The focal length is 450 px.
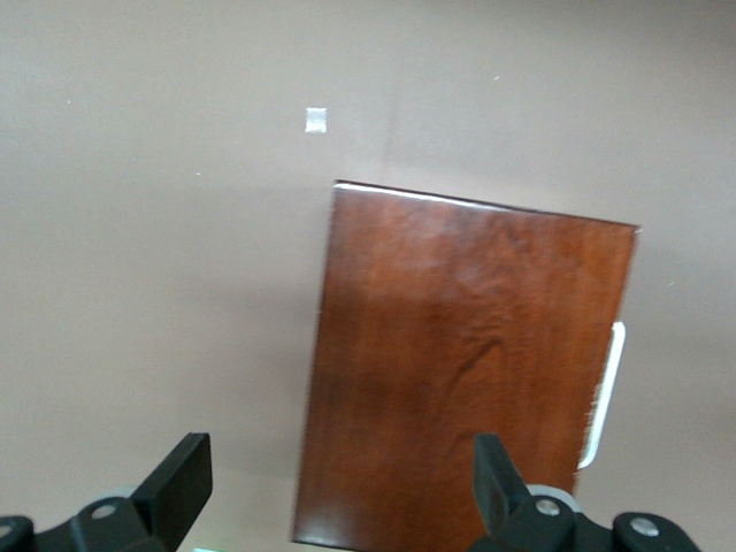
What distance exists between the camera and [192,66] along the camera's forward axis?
552 mm

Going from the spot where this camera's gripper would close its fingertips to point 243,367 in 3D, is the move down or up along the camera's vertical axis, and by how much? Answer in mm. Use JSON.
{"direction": "down", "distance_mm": 57}

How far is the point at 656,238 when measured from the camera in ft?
1.89

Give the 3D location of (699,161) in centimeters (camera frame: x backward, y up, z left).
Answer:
(-56.1, 15.2, -41.7)

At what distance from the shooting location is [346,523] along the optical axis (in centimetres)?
41.8

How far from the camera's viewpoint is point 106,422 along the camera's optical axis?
0.63 meters

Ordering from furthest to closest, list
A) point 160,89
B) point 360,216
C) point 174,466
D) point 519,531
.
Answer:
point 160,89 > point 360,216 > point 174,466 > point 519,531

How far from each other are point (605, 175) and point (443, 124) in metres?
0.22

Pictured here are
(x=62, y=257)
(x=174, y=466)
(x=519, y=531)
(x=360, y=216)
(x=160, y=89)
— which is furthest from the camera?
(x=62, y=257)

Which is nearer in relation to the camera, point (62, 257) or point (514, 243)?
point (514, 243)

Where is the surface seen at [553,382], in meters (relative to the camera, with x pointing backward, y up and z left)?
(-0.392, -0.089, -0.161)

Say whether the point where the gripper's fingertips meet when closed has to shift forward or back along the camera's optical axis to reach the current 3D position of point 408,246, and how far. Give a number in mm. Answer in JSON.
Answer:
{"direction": "forward", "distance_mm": 210}

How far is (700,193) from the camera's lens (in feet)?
1.86

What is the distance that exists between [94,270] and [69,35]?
295mm

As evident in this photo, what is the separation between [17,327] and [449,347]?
0.60 m

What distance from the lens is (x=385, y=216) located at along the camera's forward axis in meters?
0.37

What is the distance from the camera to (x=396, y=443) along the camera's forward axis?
404mm

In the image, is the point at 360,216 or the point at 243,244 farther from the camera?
the point at 243,244

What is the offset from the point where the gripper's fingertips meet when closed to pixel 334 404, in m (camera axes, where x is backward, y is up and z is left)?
(-0.235, -0.048, 0.023)

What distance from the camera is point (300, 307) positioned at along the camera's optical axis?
601 mm

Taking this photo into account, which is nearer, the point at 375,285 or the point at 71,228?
the point at 375,285

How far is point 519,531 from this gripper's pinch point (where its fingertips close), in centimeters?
8.0

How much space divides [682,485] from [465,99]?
619 mm

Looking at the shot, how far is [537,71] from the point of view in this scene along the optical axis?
1.793 ft

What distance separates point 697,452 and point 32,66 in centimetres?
102.4

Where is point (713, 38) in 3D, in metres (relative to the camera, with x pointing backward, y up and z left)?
(-0.537, 0.294, -0.414)

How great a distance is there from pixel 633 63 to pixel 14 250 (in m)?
0.84
